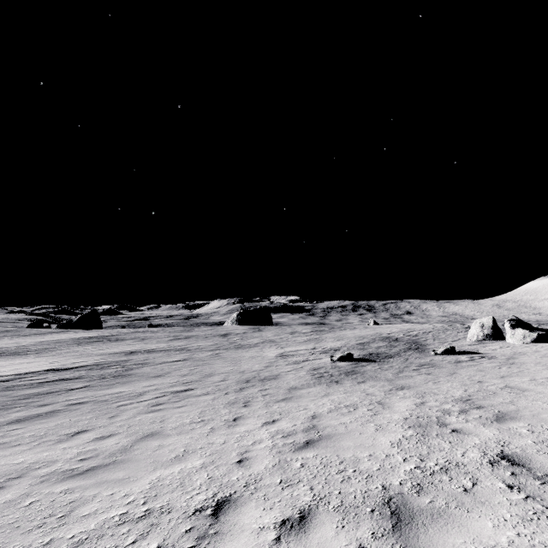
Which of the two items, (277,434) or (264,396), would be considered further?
(264,396)

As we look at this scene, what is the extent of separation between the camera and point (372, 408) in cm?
749

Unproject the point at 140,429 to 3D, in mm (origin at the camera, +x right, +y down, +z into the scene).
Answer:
(-3491, 4074, 7184)

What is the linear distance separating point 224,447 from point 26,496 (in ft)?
10.4

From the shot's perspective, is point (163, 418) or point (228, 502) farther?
point (163, 418)

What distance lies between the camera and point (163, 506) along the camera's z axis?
146 inches

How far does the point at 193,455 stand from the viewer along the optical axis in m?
5.44

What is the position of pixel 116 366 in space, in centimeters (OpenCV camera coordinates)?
(-1111, 653, 1927)

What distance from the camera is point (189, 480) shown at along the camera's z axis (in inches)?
172

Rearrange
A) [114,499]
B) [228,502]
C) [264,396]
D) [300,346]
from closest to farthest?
[228,502], [114,499], [264,396], [300,346]

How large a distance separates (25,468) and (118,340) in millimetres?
41824

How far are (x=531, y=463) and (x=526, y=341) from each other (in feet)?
76.8

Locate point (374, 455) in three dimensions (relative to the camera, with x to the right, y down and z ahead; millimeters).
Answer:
(1672, 3025, 4555)

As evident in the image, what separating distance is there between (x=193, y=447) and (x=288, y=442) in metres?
2.03

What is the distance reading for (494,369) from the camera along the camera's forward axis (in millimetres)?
11781

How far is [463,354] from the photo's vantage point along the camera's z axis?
17.5 metres

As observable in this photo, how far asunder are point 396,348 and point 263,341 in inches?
657

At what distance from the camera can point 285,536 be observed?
9.56ft

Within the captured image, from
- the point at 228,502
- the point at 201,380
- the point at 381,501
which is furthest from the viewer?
the point at 201,380

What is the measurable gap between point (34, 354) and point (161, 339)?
1535cm

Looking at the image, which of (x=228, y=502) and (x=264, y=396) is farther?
(x=264, y=396)

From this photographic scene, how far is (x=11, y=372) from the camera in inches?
736

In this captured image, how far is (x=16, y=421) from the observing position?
8586mm
